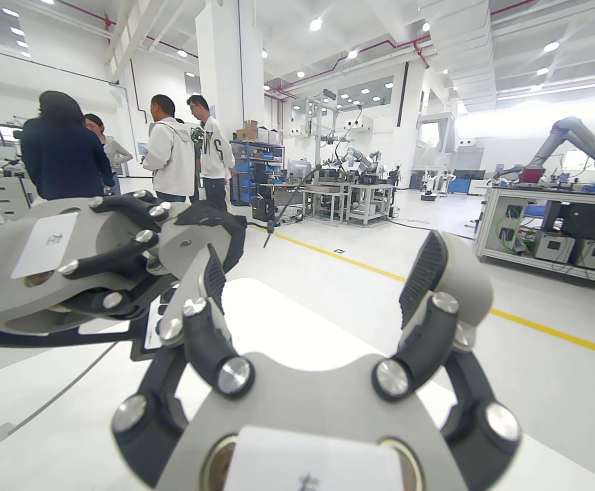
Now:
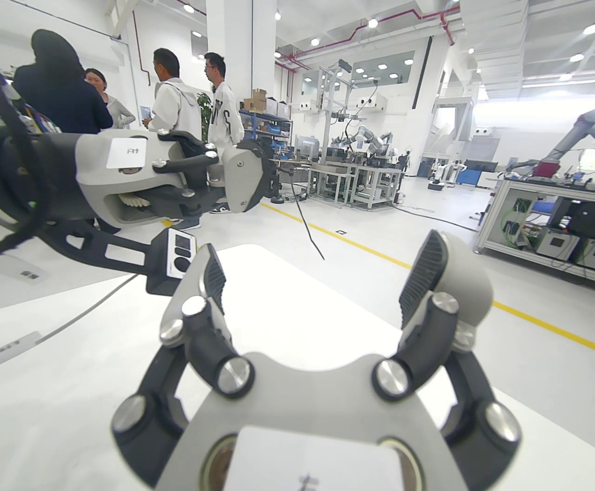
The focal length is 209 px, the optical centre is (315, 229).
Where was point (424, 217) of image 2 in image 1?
[419, 229]
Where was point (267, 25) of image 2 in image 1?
[255, 62]
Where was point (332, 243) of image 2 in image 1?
[329, 262]
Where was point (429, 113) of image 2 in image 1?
[413, 129]
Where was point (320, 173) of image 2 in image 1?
[314, 194]
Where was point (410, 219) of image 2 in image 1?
[406, 232]
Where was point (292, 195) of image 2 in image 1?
[288, 218]
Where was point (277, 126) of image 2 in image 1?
[270, 152]
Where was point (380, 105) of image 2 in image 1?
[366, 125]
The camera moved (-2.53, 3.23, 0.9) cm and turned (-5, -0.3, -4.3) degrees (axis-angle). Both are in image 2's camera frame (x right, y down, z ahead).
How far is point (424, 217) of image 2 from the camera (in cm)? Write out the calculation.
In image 1: (419, 229)
Lens distortion: small
Corrected for the turn = (419, 229) rotated by (5, 0.3, 4.3) degrees = (421, 219)
Shift in x = 421 - 424 = -3 px, too small to triangulate
Estimated depth ≈ 405.0 cm
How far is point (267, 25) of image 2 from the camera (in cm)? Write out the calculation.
In image 1: (255, 62)
Lens distortion: small
Corrected for the turn = (255, 62) rotated by (5, 0.3, 4.3) degrees = (266, 26)
Shift in x = 266 - 267 = -1 px, too small to triangulate
Estimated depth ≈ 428.0 cm
